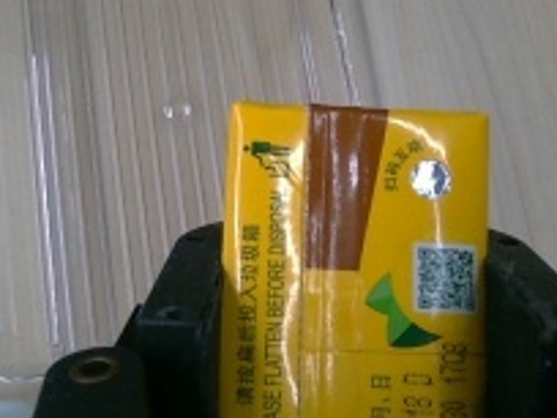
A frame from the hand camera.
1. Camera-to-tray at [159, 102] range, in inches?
12.6 inches from the camera.
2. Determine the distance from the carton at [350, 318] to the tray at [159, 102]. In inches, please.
Just about 10.6 inches.
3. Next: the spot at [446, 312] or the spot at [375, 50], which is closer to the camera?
Going with the spot at [446, 312].
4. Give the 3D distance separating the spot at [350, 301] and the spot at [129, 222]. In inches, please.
9.7 inches
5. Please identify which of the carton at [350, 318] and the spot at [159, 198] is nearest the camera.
The nearer one is the carton at [350, 318].
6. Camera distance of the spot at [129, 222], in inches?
Around 12.0 inches.
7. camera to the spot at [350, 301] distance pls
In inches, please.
The depth is 2.9 inches.
